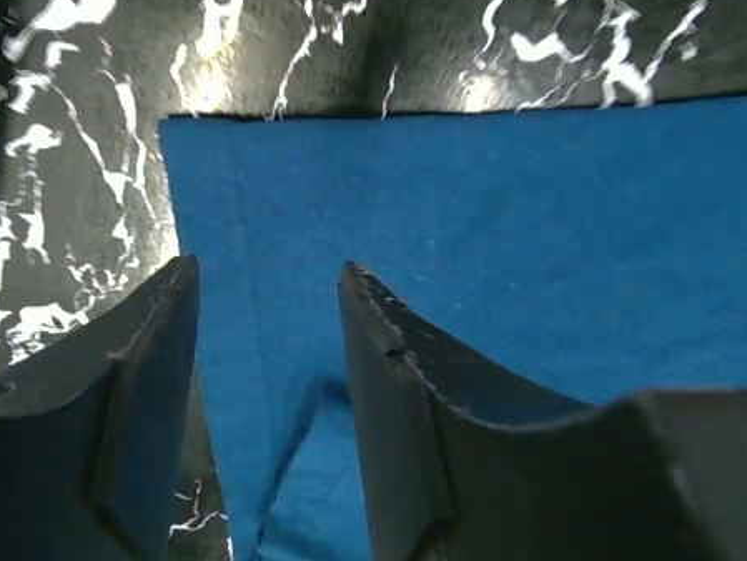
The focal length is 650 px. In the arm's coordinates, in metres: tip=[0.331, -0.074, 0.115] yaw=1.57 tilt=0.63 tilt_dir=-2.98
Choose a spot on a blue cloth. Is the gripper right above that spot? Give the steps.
Blue cloth: pixel (609, 252)
Where the gripper would land: (300, 187)
Error right in the image ≈ 0.112 m
Error up in the image ≈ -0.019 m
Image right, in the arm's axes = (cos(yaw), sin(yaw)) = (cos(1.57), sin(1.57)) = (0.001, 1.000)
Image up, in the arm's axes = (-sin(yaw), cos(yaw)) = (-1.000, 0.001)
Move = error right * image right + error up * image up = 0.112 * (0.001, 1.000) + (-0.019) * (-1.000, 0.001) = (0.019, 0.112) m
Goal = tip + move = (0.331, -0.074) + (0.019, 0.112) = (0.350, 0.038) m
Length of the move = sqrt(0.019^2 + 0.112^2) = 0.114 m
Lined up (within 0.02 m)? 0.114 >= 0.02, so no
